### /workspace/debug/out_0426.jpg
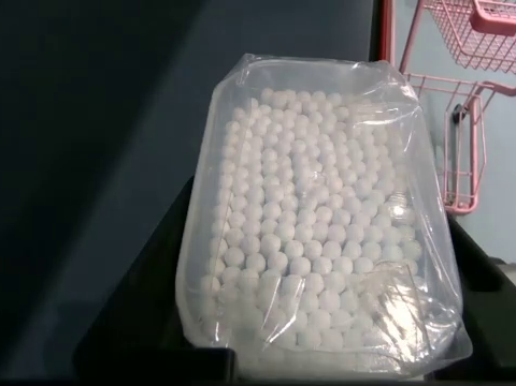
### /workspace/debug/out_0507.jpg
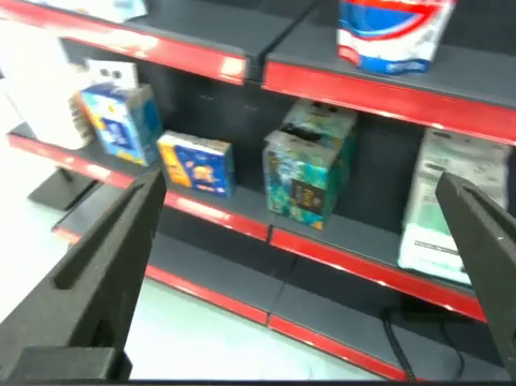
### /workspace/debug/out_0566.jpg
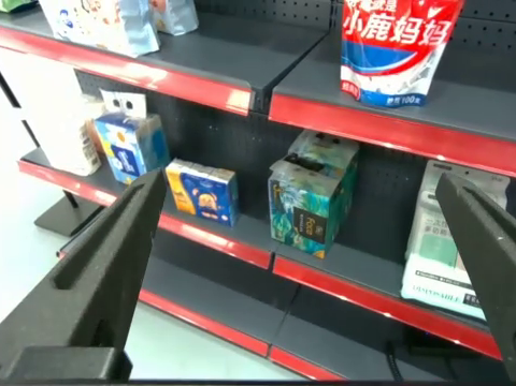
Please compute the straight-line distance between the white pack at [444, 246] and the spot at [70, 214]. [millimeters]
1455 mm.
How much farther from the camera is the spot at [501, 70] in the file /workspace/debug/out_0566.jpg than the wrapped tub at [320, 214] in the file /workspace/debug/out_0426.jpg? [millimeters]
466 mm.
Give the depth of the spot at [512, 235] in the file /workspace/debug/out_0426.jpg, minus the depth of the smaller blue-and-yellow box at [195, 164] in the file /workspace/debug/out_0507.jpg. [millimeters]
261 mm.
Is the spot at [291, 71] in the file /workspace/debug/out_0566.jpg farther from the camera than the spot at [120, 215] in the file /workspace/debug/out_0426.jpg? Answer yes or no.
Yes.
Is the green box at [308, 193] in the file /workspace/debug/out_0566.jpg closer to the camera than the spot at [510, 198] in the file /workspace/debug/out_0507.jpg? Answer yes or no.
Yes.
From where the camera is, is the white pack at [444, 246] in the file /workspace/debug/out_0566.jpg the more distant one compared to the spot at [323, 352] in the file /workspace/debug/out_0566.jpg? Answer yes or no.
No.
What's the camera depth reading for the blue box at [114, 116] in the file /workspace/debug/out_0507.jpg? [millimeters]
826 mm.
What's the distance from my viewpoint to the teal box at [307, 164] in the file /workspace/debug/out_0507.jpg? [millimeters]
639 mm.
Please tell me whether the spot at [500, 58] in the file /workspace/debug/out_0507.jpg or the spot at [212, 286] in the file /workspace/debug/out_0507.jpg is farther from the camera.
The spot at [212, 286] in the file /workspace/debug/out_0507.jpg.
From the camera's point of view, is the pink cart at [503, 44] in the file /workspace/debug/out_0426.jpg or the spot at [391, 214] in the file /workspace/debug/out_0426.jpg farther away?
The pink cart at [503, 44] in the file /workspace/debug/out_0426.jpg.
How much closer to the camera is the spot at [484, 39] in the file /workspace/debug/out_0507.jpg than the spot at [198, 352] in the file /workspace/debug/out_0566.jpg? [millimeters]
556 mm.
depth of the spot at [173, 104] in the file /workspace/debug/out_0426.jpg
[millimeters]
216 mm.
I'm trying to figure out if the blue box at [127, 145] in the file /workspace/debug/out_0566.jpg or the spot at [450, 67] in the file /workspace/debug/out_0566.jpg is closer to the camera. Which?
The spot at [450, 67] in the file /workspace/debug/out_0566.jpg.
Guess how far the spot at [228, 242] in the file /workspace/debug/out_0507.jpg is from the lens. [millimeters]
1162 mm.
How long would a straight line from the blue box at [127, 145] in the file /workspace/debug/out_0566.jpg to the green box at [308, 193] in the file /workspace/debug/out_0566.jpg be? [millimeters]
462 mm.
